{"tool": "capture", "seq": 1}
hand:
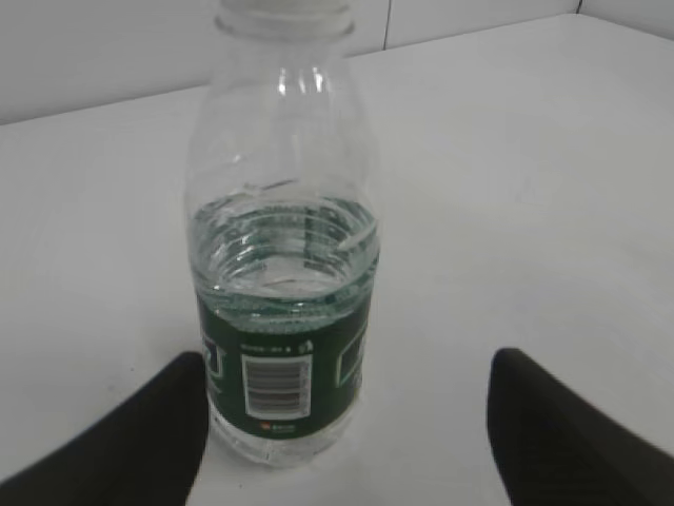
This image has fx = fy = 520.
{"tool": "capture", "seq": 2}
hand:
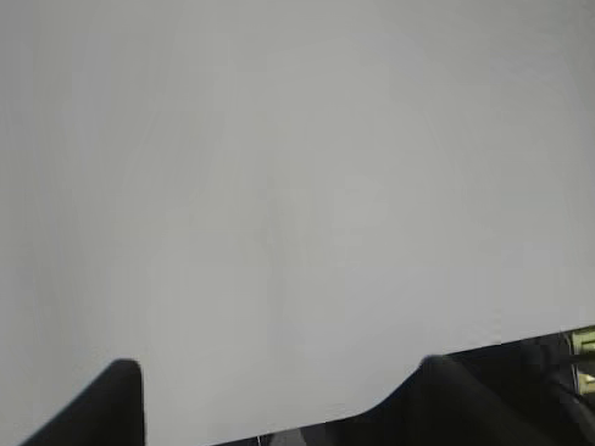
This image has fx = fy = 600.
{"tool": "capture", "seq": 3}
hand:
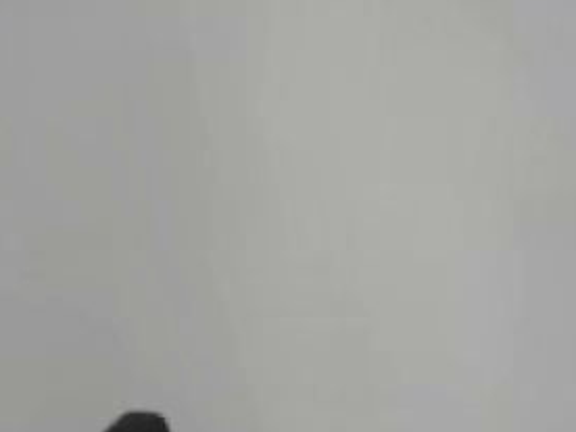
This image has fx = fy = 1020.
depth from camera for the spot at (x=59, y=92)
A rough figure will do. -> 51 centimeters
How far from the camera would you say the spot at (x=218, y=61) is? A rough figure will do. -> 51 centimeters
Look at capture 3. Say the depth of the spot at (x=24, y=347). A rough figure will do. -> 42 centimeters
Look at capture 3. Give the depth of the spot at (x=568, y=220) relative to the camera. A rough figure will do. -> 44 centimeters
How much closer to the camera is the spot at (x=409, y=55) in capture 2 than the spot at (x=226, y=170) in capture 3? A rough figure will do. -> 11 centimeters
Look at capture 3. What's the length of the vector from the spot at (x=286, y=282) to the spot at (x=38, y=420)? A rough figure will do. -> 11 centimeters
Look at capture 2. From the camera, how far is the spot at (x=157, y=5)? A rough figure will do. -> 35 centimeters
